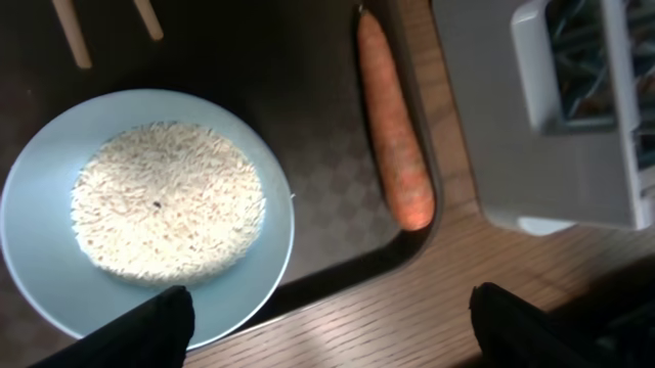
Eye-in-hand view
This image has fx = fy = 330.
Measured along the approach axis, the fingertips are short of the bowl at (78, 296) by 0.044 meters.
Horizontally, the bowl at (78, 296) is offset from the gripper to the left.
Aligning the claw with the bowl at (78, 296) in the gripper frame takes 0.117 meters to the left and 0.042 meters down.
